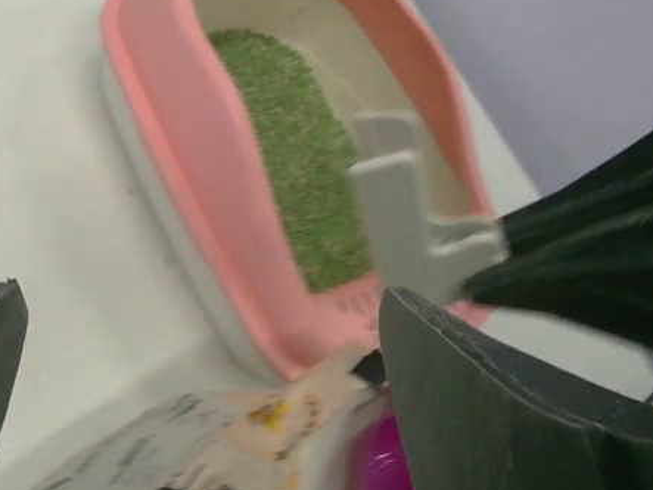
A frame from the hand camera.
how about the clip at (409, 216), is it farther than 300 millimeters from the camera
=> No.
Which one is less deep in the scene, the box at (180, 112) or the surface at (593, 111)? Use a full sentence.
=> Between the box at (180, 112) and the surface at (593, 111), the one more in the foreground is the box at (180, 112).
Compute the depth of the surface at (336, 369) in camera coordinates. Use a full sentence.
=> The surface at (336, 369) has a depth from the camera of 334 millimeters.
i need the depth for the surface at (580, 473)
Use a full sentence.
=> The camera depth at the surface at (580, 473) is 71 millimeters.
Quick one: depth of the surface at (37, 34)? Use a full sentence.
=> Measured from the camera, the surface at (37, 34) is 500 millimeters away.
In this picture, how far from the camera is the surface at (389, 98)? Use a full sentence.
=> From the viewpoint of this photo, the surface at (389, 98) is 611 millimeters away.
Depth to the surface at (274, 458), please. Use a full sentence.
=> The range from the camera to the surface at (274, 458) is 296 millimeters.
